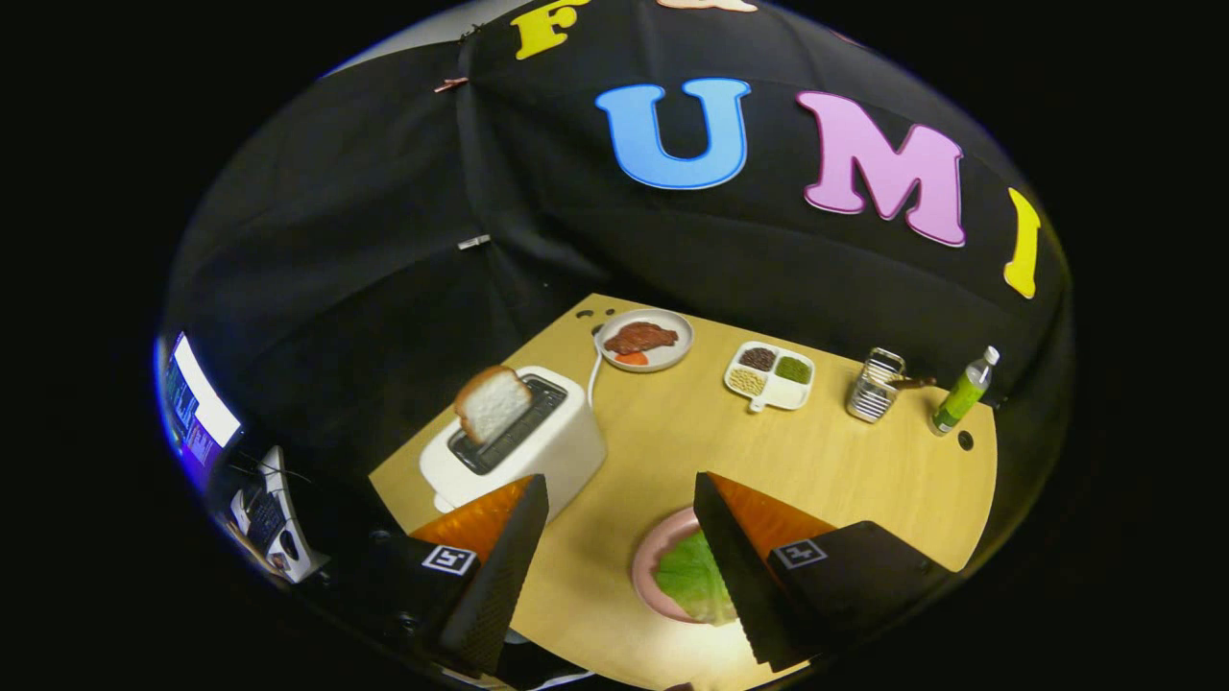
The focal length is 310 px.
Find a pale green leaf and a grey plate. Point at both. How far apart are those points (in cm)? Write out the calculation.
Pale green leaf: at (690, 578), depth ~ 26.2 cm
Grey plate: at (673, 358), depth ~ 58.3 cm
Difference across the image ~ 28.2 cm
Depth difference = 58.3 - 26.2 = 32.1 cm
Total distance = sqrt(difference across the image**2 + depth difference**2) = sqrt(28.2**2 + 32.1**2) = 42.7 cm
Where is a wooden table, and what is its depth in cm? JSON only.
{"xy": [863, 480], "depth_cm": 33.1}
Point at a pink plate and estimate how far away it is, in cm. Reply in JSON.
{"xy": [647, 561], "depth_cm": 29.9}
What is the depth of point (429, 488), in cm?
42.7
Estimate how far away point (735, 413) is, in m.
0.489
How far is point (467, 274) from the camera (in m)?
0.837
